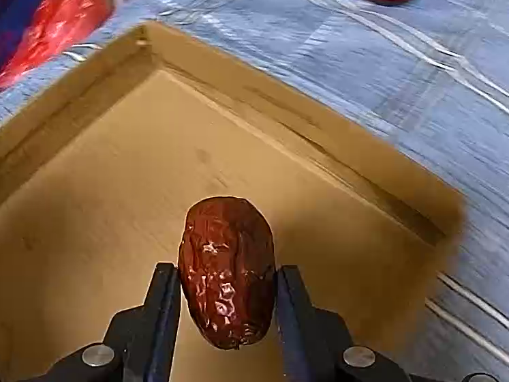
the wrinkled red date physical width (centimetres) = 2.6
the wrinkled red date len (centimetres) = 4.3
